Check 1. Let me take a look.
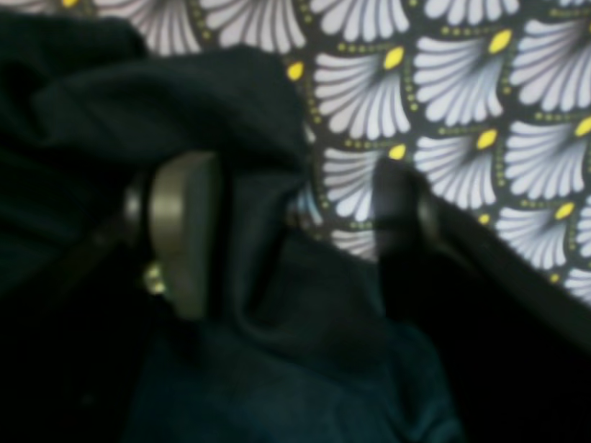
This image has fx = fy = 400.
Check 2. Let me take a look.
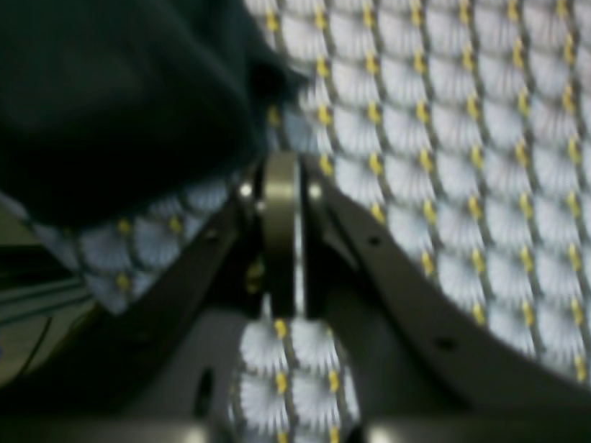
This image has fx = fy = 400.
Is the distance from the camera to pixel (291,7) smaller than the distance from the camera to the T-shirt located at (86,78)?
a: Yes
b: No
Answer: b
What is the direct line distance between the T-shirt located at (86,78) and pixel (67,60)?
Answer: 11 mm
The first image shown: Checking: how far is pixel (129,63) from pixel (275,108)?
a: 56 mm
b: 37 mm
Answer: b
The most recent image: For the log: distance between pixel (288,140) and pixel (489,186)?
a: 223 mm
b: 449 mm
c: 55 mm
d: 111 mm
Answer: d
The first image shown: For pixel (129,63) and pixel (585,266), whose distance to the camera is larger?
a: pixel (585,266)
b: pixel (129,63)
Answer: a
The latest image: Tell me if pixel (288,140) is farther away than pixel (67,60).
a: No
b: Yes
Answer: b
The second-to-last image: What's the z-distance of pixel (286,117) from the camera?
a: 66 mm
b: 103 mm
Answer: b
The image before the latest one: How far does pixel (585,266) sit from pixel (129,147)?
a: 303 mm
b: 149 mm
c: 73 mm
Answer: b
